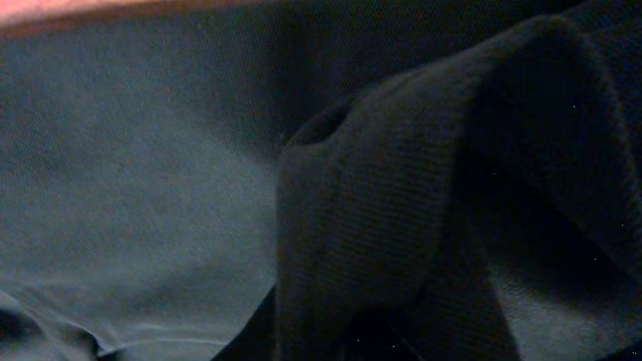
In this image, the depth of the surface at (148, 59) is roughly 10.0 cm.
From the look of it, the surface at (378, 56) is 9.7 cm from the camera.
In camera coordinates, the surface at (521, 177) has a depth of 10.1 cm.
Checking the surface at (96, 293) against the surface at (115, 122), the one with less depth is the surface at (115, 122).
The surface at (52, 181) lies at roughly 11.5 cm from the camera.
